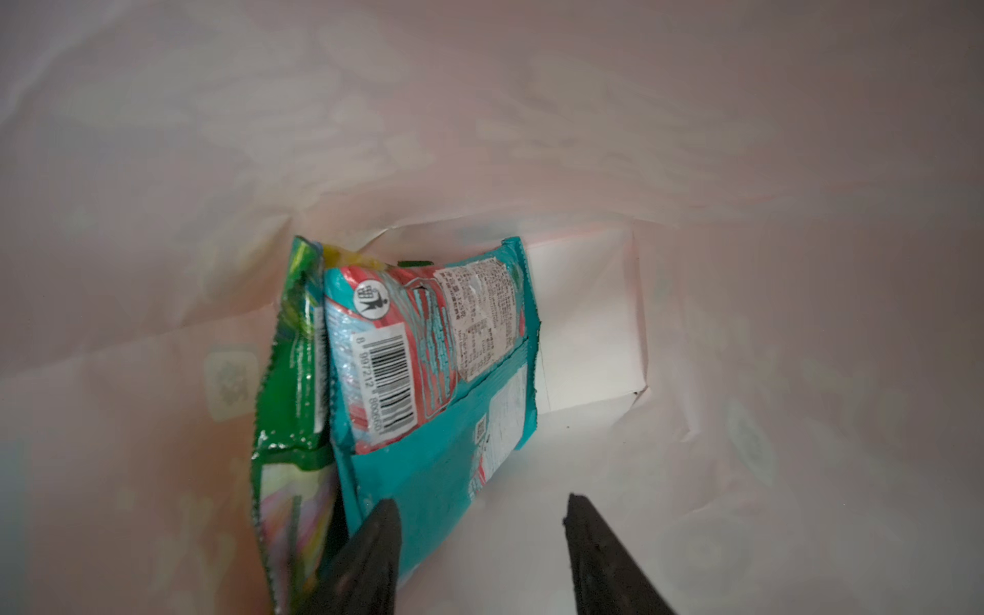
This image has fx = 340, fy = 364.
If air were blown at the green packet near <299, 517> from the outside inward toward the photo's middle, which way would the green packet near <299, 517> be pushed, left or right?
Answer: right
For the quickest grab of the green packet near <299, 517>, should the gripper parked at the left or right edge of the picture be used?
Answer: left
